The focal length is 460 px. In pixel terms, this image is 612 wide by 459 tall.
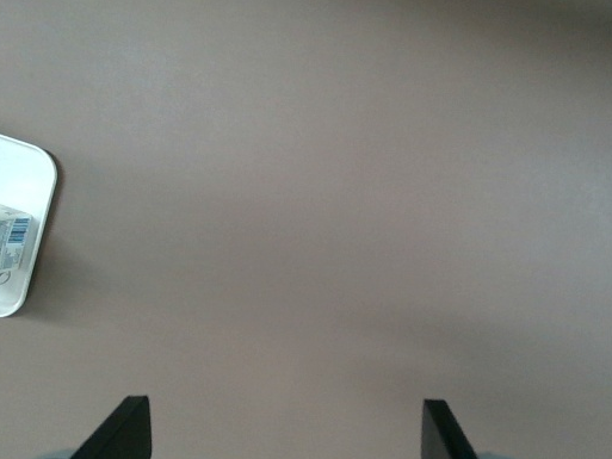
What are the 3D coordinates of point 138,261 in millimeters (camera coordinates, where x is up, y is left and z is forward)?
(-40, 206, 575)

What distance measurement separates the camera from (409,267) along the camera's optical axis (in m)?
0.560

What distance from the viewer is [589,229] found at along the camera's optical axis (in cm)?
54.6

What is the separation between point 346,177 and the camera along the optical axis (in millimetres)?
555

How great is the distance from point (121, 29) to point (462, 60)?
0.402m

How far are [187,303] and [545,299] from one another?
0.443 meters

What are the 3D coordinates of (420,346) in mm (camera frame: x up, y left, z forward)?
(-146, -143, 567)

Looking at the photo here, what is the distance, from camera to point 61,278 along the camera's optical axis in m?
0.581

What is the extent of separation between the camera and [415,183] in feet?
1.809

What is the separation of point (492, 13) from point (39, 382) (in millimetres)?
717

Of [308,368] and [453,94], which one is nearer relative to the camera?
[453,94]

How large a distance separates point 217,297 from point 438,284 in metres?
0.273

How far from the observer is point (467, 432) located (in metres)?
0.572

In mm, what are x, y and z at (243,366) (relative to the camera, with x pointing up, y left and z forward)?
(-173, 78, 580)

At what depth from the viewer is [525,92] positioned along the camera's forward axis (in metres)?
0.537

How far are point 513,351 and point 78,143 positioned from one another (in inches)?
23.31

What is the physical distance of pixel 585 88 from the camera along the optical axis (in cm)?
53.3

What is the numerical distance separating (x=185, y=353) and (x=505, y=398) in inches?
16.07

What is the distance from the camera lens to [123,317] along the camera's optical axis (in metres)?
0.582
